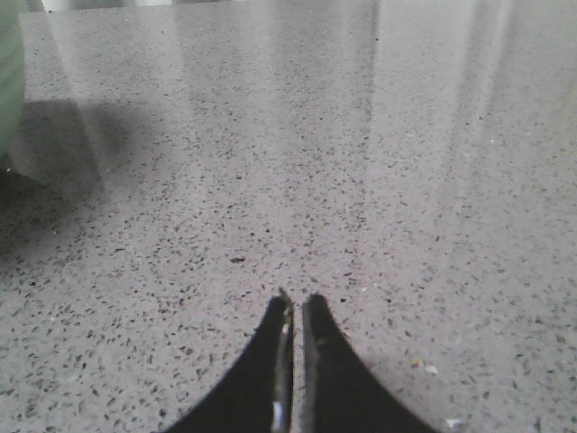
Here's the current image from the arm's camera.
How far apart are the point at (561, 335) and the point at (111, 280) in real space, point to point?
173 mm
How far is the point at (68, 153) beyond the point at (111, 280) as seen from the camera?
89 mm
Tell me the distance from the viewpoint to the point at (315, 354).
84 mm
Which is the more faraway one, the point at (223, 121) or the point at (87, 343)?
the point at (223, 121)
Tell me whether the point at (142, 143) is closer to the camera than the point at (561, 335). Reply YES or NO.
NO
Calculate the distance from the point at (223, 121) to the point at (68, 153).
99 mm
